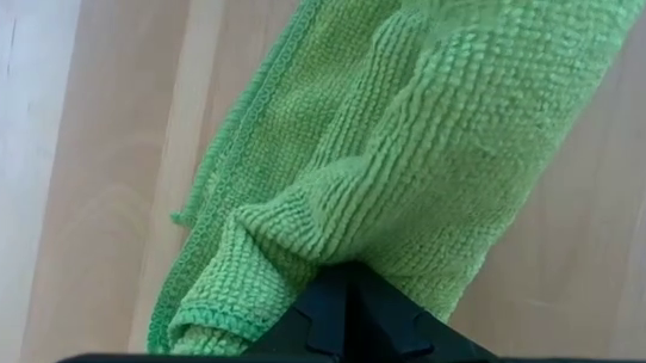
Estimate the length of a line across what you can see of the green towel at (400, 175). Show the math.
True span ≈ 7.7 cm
Edge pixels: (252, 81), (497, 237)
Span in the image = √((497 - 252)² + (237 - 81)²) = 290 px
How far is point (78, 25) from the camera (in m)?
0.12
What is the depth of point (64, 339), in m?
0.12
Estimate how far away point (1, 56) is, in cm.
12.6
